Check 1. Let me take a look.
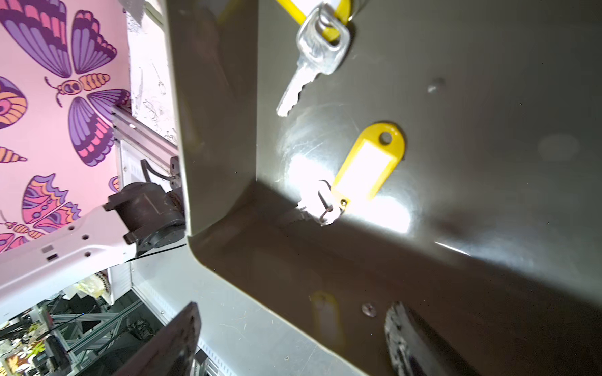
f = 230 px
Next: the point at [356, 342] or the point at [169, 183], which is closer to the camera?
The point at [356, 342]
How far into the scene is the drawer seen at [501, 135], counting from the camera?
~91 millimeters
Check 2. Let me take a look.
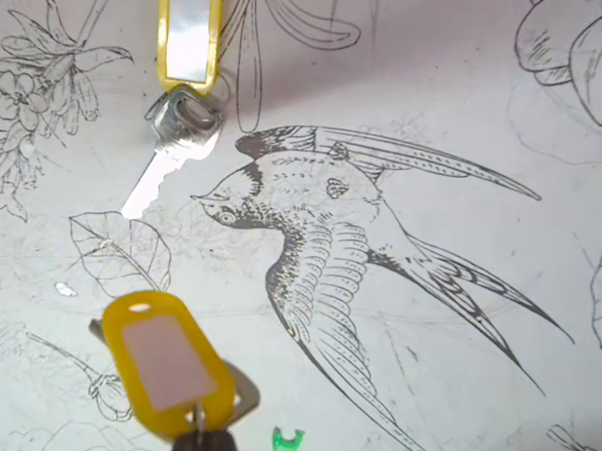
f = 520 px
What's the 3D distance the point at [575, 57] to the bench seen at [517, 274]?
~75 millimeters
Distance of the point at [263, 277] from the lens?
~210 millimeters
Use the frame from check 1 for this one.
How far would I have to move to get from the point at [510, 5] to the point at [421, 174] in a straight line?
~62 millimeters
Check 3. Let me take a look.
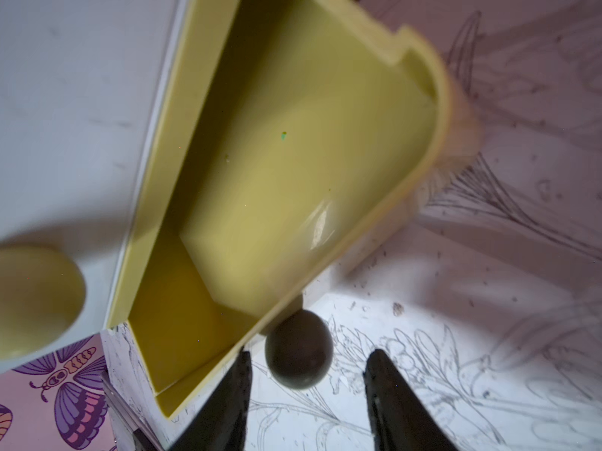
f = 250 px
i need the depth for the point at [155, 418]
~396 millimeters
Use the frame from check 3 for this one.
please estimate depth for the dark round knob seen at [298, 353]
~103 millimeters
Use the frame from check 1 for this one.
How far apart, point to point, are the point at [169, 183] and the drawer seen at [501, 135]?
~493 millimeters
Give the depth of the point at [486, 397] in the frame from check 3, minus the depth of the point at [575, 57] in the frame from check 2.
-98 millimeters
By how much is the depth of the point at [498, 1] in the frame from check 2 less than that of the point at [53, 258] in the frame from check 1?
29 millimeters
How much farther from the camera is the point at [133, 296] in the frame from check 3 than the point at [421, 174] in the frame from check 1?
28 millimeters
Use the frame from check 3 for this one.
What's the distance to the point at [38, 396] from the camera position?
~532 millimeters
